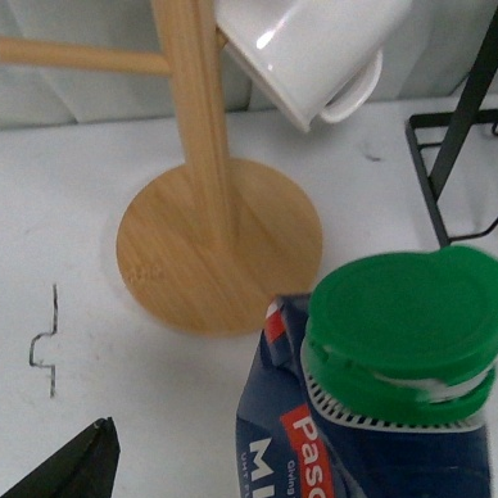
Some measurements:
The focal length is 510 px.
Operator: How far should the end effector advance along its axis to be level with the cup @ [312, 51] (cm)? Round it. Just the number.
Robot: 14
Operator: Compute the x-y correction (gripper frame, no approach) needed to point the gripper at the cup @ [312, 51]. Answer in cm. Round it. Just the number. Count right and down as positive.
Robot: 1, -6
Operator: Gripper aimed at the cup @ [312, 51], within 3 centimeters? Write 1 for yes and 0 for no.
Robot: 0
